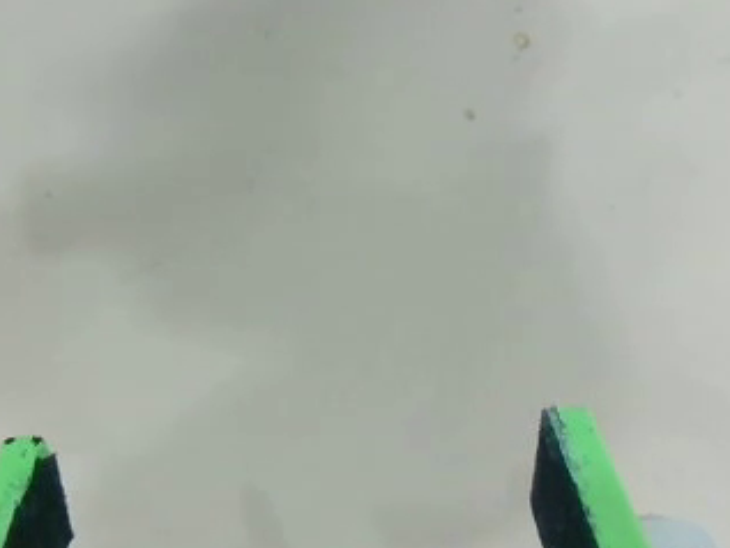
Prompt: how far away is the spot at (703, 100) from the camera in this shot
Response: 0.245 m.

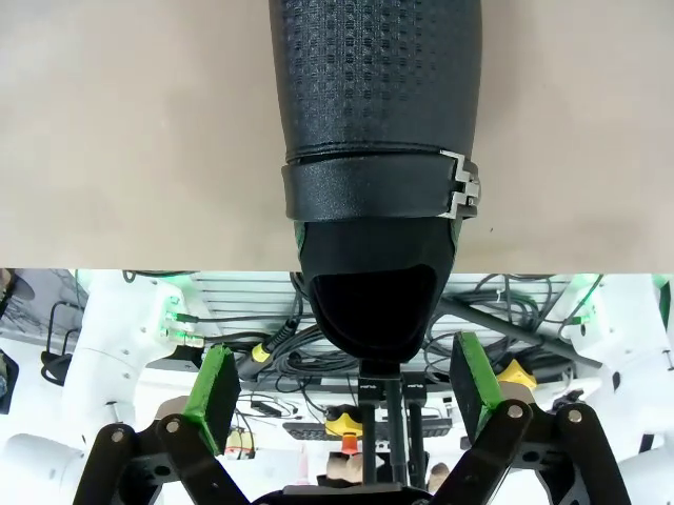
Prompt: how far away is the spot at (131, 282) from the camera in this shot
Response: 0.513 m.

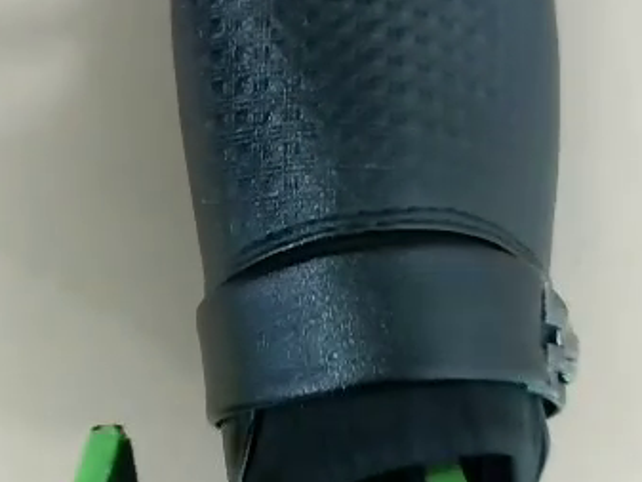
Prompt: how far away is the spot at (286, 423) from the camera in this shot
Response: 0.104 m.

